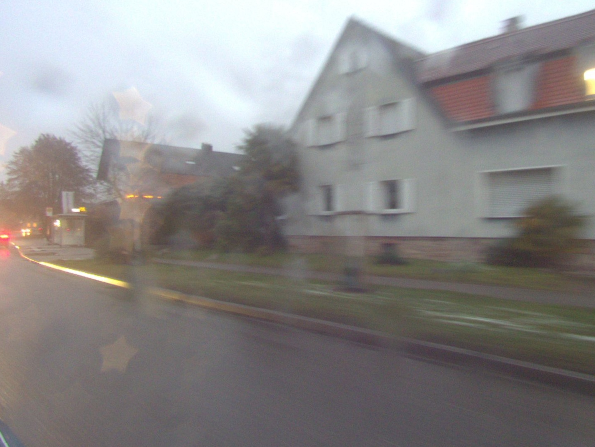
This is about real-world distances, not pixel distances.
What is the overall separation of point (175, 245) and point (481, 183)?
22.6m

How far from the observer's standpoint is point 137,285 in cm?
1113

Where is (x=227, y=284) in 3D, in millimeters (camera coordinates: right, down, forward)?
(-1674, 1427, 10122)

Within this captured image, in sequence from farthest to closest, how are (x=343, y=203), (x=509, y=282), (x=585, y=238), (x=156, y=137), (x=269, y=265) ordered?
(x=156, y=137), (x=343, y=203), (x=269, y=265), (x=585, y=238), (x=509, y=282)

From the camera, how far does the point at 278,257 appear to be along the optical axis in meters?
17.3

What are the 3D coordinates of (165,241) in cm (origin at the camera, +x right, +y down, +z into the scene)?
(-918, 122, 2945)

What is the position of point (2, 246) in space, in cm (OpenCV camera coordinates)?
(-2246, 172, 3307)

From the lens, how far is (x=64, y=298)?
9.90 m

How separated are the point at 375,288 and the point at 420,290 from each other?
3.28ft

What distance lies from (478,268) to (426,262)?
2.78 meters

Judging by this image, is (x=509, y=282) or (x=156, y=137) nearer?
(x=509, y=282)

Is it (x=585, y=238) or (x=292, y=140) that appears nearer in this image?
(x=585, y=238)

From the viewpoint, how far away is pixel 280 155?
17.0m

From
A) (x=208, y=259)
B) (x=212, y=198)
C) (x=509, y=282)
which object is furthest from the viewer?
(x=212, y=198)

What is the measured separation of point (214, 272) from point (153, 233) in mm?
16881

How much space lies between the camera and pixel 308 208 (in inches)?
703

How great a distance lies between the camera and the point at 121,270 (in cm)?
1444

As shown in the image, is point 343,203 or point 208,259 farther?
point 208,259

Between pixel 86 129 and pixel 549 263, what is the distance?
33.4 m

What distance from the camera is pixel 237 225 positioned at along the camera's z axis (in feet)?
63.1

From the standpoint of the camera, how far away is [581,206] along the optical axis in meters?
11.0

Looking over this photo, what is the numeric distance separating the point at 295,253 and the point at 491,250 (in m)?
8.65

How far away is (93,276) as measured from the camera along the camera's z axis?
44.5ft
